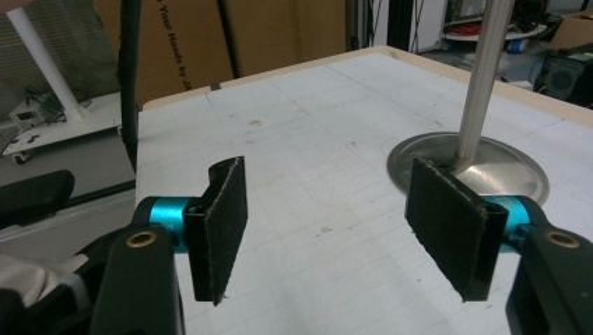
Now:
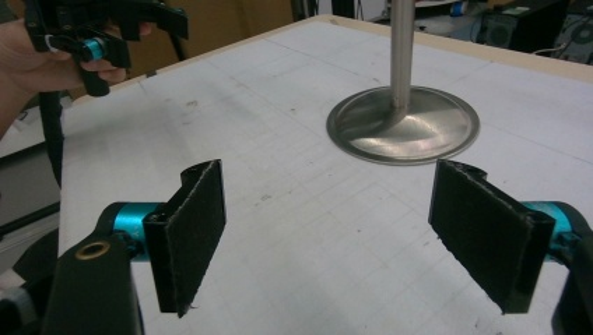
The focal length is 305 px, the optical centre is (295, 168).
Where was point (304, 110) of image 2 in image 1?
[364, 145]
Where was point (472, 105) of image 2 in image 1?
[540, 164]
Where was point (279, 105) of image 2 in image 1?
[339, 136]
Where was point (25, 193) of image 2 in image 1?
[78, 175]
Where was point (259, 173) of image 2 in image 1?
[320, 204]
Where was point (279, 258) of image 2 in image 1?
[339, 294]
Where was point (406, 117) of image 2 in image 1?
[470, 169]
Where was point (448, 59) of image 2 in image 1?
[514, 111]
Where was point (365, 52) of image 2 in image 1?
[427, 92]
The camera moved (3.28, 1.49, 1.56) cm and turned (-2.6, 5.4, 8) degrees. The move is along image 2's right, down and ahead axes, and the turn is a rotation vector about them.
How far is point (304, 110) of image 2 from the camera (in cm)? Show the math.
Match in image 1: (364, 145)
Lens distortion: small
With the camera's turn undone = (364, 145) rotated by (2.6, -5.4, -8) degrees = (330, 124)
Parallax in x = 330 − 304 = 26 px
Pixels from centre = 330 − 295 = 35 px
Depth = (focal length × move right − pixels from centre × move ahead) / parallax = (305 × 3.28 − 35 × 1.56) / 26 = (1000.4 − 54.6) / 26 = 945.8 / 26 = 36.4 cm
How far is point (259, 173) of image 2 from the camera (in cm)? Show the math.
Match in image 1: (320, 204)
Lens distortion: small
With the camera's turn undone = (320, 204) rotated by (2.6, -5.4, -8) degrees = (295, 188)
Parallax in x = 295 − 259 = 36 px
Pixels from centre = 295 − 295 = 0 px
Depth = (focal length × move right − pixels from centre × move ahead) / parallax = (305 × 3.28 − 0 × 1.56) / 36 = (1000.4 − 0) / 36 = 1000.4 / 36 = 27.8 cm
